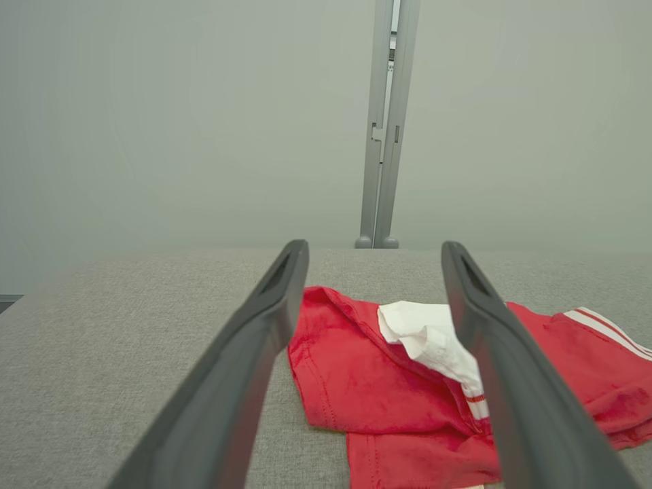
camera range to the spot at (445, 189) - 742 mm
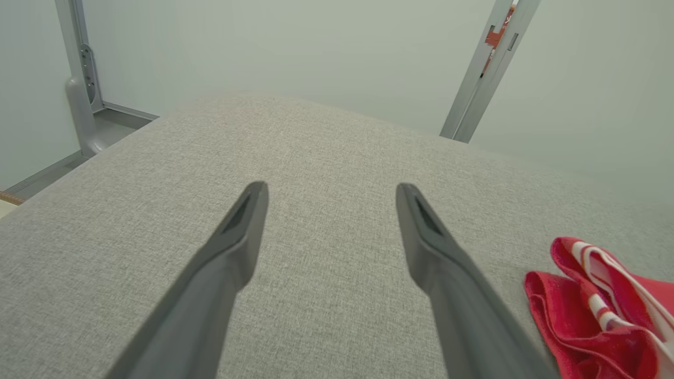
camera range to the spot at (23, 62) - 522 mm
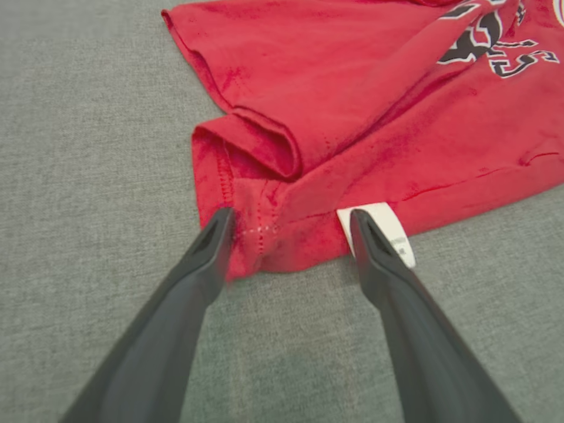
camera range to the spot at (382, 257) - 84 mm
